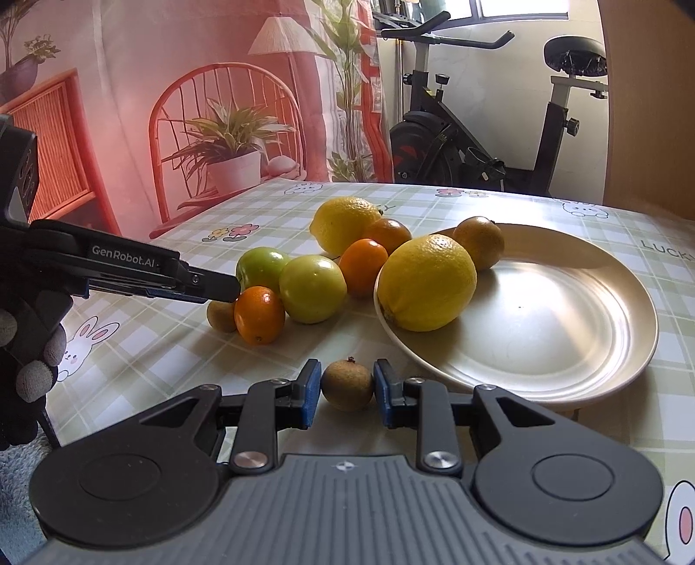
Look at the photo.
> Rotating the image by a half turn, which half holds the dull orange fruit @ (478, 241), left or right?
left
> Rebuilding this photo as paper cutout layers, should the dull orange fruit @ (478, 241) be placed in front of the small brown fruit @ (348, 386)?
no
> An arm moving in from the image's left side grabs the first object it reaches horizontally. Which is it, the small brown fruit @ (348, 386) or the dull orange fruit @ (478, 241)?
the small brown fruit
